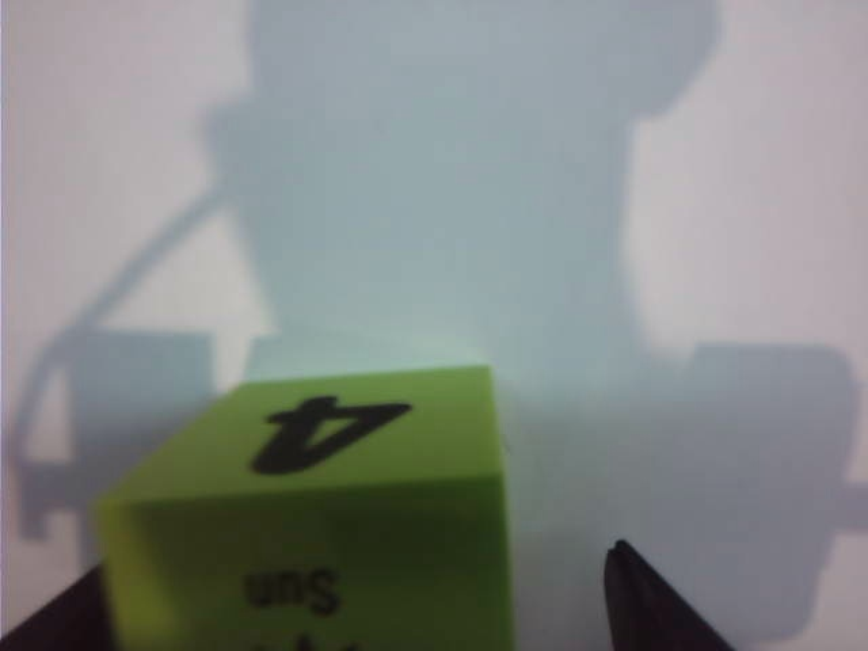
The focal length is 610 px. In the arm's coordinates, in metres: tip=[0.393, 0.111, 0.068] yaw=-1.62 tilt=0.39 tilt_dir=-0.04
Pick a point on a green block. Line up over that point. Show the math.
Green block: pixel (323, 514)
Spot straight below the gripper: (384, 563)
Gap right in the picture ≈ -0.005 m
Gap up in the picture ≈ 0.018 m
Picture right, in the arm's axes = (cos(yaw), sin(yaw)) = (cos(-1.62), sin(-1.62)) = (-0.049, -0.999)
Picture up, in the arm's axes = (-sin(yaw), cos(yaw)) = (0.999, -0.049)
Move = gap right * picture right + gap up * picture up = -0.005 * (-0.049, -0.999) + 0.018 * (0.999, -0.049) = (0.018, 0.004) m
Target = tip + move = (0.393, 0.111) + (0.018, 0.004) = (0.411, 0.115) m
Length of the move = sqrt(0.018^2 + 0.004^2) = 0.018 m
Lined up before moving (within 0.02 m)? 0.018 < 0.02, so yes
